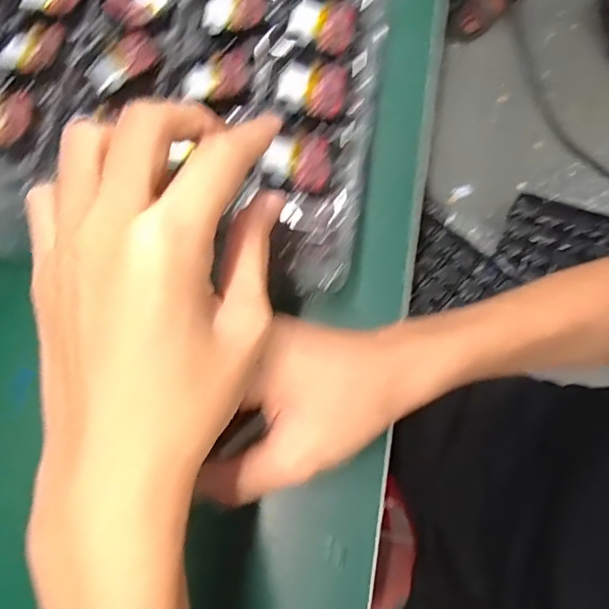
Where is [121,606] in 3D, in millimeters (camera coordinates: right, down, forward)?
(-61, 100, 167)

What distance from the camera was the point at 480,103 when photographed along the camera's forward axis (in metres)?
1.145

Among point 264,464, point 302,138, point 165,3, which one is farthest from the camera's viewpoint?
point 165,3

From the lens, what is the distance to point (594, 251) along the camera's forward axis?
988mm

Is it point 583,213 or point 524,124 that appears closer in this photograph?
point 583,213

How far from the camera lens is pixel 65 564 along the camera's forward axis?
0.558 feet

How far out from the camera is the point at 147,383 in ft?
0.556

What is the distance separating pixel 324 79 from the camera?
0.921 ft

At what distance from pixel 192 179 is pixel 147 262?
34mm

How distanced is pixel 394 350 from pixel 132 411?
0.148 meters

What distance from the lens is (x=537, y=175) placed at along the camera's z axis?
119.7cm

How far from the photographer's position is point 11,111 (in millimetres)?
272

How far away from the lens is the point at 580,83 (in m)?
1.189

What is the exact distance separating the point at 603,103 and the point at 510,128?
0.275 metres

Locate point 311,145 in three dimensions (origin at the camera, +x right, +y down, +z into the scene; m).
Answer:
(0.004, -0.085, 0.268)

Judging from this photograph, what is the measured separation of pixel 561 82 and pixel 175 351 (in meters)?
1.313

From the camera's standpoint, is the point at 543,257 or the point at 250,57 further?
the point at 543,257

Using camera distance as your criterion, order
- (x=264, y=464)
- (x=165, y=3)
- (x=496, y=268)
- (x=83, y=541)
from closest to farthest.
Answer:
(x=83, y=541) < (x=264, y=464) < (x=165, y=3) < (x=496, y=268)

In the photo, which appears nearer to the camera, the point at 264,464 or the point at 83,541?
the point at 83,541

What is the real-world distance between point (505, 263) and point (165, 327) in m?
0.970

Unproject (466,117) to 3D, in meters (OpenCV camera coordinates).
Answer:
(0.379, -0.436, 1.153)

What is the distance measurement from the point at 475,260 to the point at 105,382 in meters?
0.962

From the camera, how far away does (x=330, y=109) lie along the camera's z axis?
27.8 centimetres
